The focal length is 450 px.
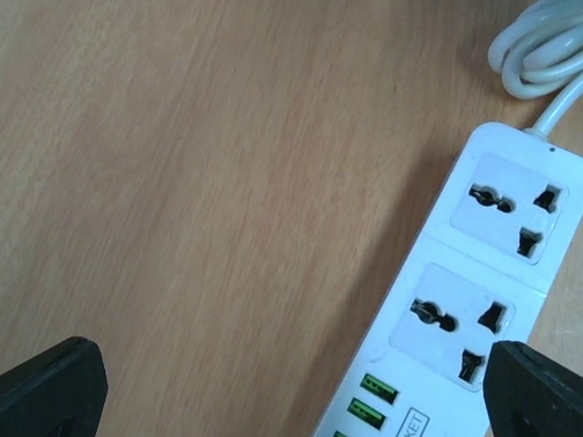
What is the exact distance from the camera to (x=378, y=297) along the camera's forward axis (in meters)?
0.20

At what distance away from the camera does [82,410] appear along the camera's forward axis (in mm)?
88

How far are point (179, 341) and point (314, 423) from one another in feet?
0.22

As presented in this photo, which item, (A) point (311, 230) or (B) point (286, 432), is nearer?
(B) point (286, 432)

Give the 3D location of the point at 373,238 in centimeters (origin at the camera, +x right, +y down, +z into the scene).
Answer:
(3.6, 0.9, 20.3)

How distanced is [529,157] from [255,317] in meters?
0.13

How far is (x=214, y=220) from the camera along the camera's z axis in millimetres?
215

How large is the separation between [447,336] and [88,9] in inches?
10.24

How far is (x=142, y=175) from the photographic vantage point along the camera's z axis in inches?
8.93

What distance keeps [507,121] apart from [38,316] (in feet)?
0.78

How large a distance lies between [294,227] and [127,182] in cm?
8.8

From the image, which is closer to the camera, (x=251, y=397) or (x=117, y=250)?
(x=251, y=397)

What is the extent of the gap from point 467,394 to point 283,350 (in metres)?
0.07

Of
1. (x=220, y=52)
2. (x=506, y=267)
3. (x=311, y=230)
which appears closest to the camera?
(x=506, y=267)

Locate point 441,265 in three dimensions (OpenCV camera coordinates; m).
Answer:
(0.055, 0.017, 0.166)

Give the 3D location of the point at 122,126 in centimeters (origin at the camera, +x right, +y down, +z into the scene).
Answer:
(-8.9, -4.8, 23.6)

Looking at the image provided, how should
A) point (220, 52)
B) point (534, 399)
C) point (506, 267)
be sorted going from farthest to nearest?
point (220, 52) → point (506, 267) → point (534, 399)

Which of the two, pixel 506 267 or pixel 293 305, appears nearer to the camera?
pixel 506 267

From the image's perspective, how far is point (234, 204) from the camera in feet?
0.71

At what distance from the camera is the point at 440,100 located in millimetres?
216

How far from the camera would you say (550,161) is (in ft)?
0.56

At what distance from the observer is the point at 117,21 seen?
25.6cm

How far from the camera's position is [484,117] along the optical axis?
211 mm
